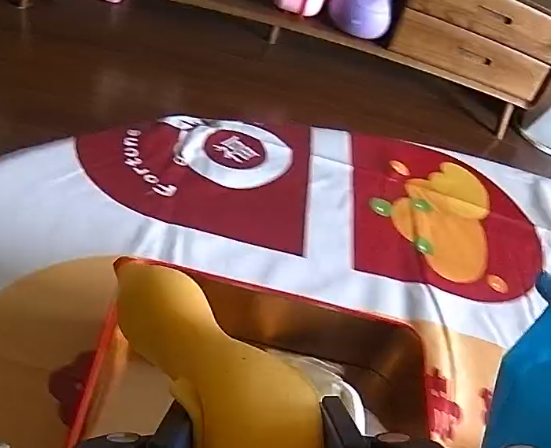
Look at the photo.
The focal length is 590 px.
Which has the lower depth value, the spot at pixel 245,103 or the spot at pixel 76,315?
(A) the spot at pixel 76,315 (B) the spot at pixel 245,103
A
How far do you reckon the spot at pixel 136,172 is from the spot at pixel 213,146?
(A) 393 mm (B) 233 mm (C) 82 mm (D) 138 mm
C
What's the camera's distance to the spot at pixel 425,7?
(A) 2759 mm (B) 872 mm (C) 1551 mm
C
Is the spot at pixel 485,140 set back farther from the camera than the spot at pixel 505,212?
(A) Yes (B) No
A
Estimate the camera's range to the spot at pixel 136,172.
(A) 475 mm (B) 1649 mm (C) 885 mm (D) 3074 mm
A
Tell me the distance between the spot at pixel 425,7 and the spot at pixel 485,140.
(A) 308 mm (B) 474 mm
B
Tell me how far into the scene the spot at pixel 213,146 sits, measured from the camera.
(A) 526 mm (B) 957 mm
A
